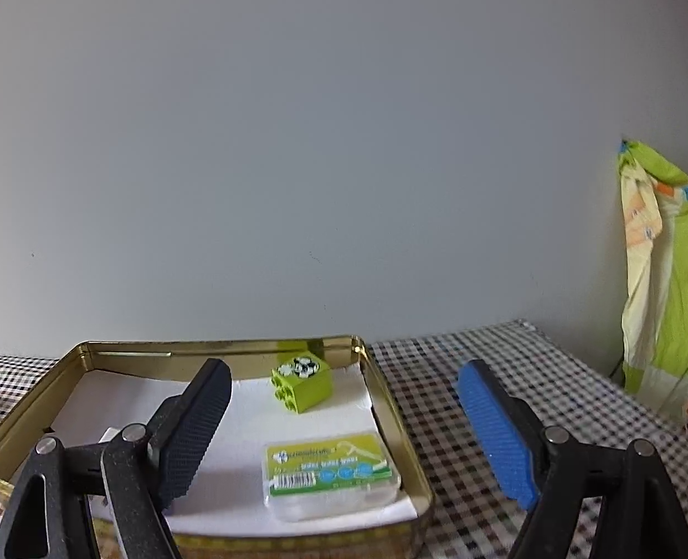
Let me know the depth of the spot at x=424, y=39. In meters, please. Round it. Roughly 0.29 meters.
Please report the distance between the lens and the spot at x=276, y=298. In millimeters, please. Depth: 334 millimeters.
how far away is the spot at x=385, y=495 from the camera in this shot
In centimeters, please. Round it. Around 16 centimeters.
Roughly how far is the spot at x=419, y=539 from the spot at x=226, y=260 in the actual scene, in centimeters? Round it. I'd say 28 centimeters.
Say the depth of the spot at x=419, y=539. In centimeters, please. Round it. Approximately 12 centimeters.
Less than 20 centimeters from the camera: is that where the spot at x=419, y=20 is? no
